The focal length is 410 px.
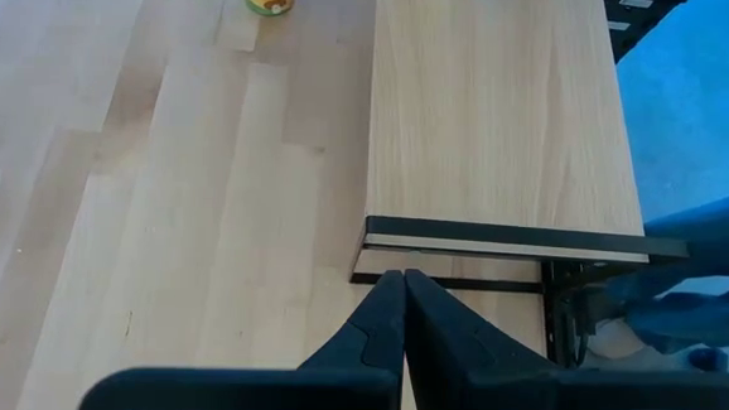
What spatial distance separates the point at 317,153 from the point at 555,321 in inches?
11.77

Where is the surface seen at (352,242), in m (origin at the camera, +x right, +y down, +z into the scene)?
(-0.012, 0.039, 0.414)

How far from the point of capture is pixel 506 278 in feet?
1.368

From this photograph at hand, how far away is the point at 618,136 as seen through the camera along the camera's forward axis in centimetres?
30.8

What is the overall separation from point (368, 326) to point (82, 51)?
0.540m

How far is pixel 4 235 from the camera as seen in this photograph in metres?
0.383

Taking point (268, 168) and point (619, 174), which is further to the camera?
point (268, 168)

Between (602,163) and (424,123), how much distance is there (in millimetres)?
134

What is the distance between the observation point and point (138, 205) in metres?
0.406

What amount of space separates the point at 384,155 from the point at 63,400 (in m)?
0.344

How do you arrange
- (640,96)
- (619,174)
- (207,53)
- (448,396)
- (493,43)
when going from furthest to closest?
1. (640,96)
2. (207,53)
3. (493,43)
4. (619,174)
5. (448,396)

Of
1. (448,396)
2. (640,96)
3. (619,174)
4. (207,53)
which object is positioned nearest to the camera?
(448,396)

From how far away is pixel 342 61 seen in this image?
0.489m

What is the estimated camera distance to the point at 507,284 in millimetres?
415

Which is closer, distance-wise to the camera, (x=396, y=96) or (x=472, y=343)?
(x=472, y=343)

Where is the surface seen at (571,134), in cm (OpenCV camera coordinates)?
(15.4, -5.2, 30.6)

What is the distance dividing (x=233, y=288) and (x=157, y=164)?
156mm

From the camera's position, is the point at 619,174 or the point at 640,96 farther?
the point at 640,96

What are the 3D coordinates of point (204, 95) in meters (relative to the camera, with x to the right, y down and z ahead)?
(-0.178, -0.122, 0.456)

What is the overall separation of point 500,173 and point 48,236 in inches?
16.36

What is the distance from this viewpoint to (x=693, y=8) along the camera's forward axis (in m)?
1.760

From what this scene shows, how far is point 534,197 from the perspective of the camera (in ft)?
0.937

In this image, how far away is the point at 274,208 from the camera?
0.419 metres
